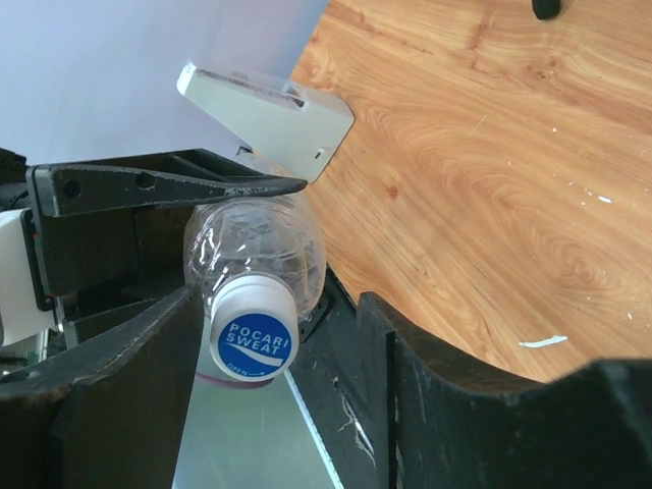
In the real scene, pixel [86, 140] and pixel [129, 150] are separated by 66 mm, point to point.
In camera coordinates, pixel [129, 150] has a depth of 686 mm.
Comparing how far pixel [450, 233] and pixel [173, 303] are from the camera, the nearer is pixel [173, 303].
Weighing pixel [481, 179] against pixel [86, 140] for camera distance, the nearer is pixel [481, 179].
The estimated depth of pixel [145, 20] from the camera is 594 mm.
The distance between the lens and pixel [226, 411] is 618 mm.
